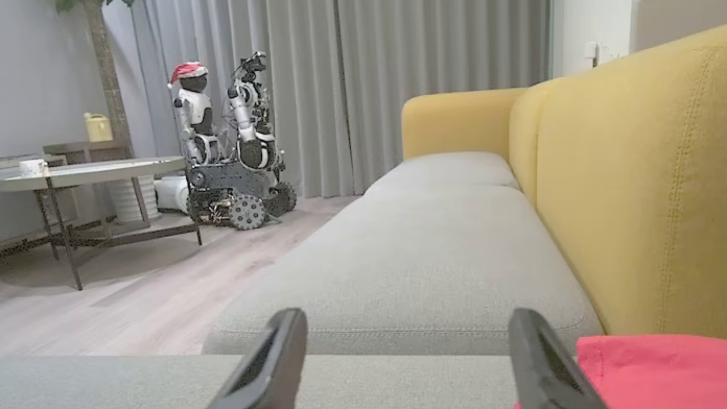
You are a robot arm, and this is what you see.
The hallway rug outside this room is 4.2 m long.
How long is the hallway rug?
4.2 m
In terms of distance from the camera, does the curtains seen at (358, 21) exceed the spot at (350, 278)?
Yes.
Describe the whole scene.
A sofa with light grey seat cushions and a yellow back stretches away from the camera, with gripper fingers and a bit of red fabric at the bottom of the view. On the left, a round table stands on a pale wood floor. Behind it, a wheeled robot and a white and black humanoid figure in a Santa hat are in front of long grey curtains.
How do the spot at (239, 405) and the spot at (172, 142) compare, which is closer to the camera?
The spot at (239, 405).
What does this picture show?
It shows a living room seen from just above a grey and yellow sofa, with a round table and robots near the curtains in the background.
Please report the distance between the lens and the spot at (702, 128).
Around 51 centimeters.
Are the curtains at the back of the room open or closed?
Mostly closed
